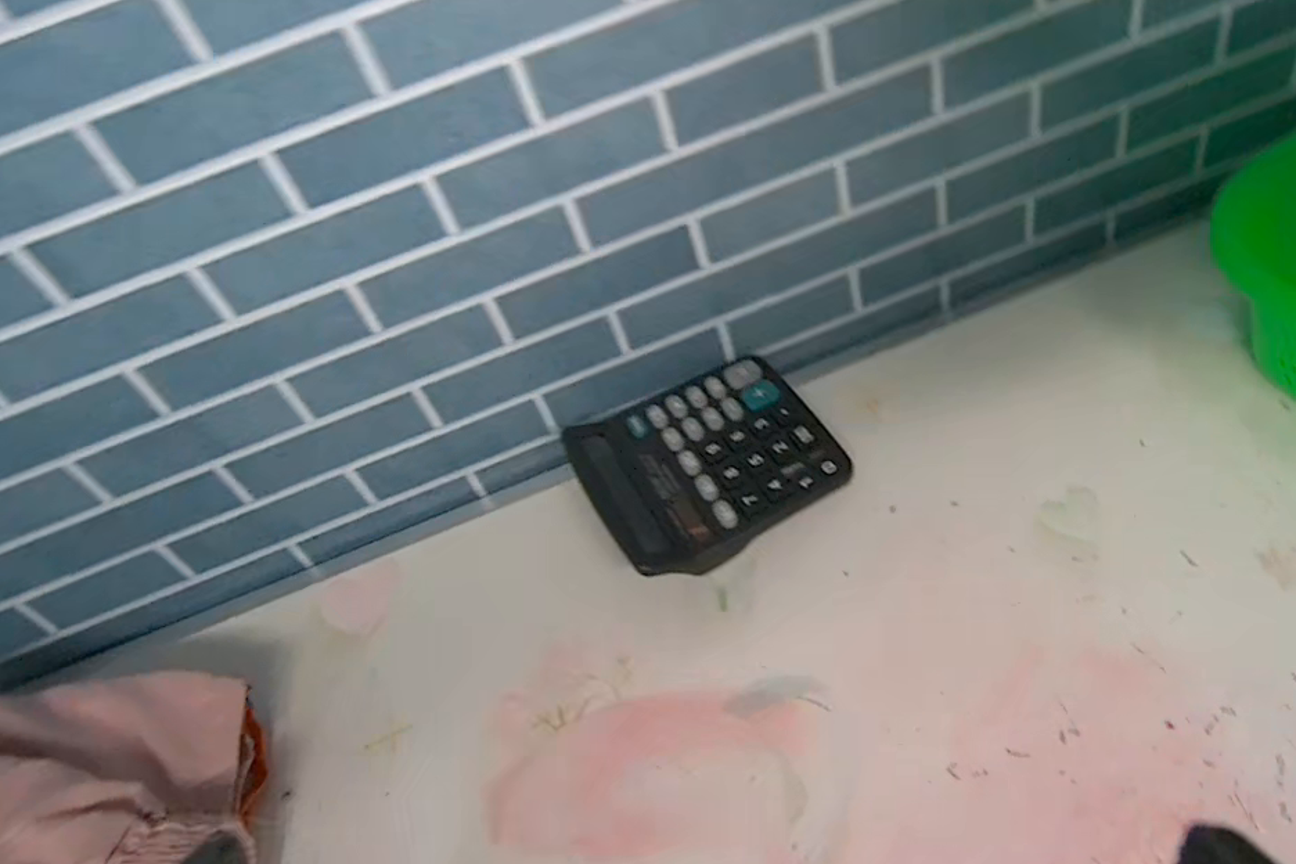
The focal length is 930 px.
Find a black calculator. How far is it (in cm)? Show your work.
Location: (712, 456)
Edges: (601, 520), (802, 403)
Apparent size = √((802 - 601)² + (520 - 403)²) = 233 px
True size ≈ 13.5 cm
Distance from the camera = focal length · true size / apparent size = 930 · 13.5 / 233 = 53.9 cm
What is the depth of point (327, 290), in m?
0.475
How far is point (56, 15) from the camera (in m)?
0.361
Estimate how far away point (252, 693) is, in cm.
53.6
